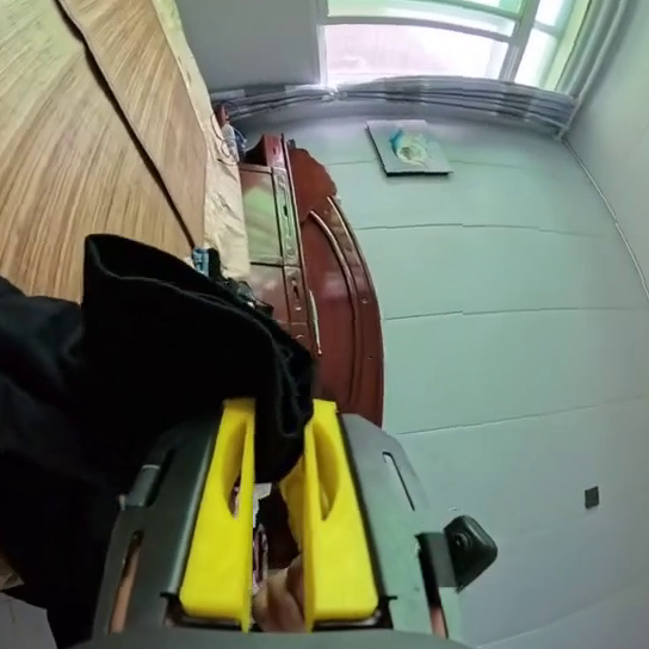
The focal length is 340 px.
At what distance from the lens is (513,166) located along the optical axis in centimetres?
337.8

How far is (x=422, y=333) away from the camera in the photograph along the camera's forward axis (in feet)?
8.257

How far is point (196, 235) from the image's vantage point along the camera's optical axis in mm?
850

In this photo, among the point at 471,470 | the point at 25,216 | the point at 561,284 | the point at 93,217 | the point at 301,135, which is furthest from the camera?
the point at 301,135

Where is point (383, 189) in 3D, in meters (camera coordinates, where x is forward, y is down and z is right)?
(3.163, -1.309, 0.578)

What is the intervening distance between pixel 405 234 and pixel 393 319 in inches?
33.37

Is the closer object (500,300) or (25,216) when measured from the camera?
(25,216)

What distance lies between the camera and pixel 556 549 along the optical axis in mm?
1751

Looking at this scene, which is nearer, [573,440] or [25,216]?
[25,216]

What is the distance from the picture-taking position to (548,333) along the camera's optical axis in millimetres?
2518

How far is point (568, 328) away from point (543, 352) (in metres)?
0.410

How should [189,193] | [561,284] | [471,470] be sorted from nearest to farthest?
[189,193], [471,470], [561,284]

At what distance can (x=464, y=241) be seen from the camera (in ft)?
9.488

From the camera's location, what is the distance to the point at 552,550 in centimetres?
174.8

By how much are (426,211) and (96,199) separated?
3108mm

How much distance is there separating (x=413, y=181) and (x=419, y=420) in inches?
90.22

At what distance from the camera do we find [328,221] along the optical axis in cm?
275.9

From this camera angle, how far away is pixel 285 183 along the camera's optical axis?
108.24 inches

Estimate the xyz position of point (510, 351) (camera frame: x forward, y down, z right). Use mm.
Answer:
(2447, 146, 1454)

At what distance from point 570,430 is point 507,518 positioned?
0.880 meters

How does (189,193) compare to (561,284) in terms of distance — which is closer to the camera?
(189,193)

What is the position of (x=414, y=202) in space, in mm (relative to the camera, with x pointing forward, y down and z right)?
(3086, -1163, 849)

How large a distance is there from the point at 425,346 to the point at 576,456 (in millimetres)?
1494
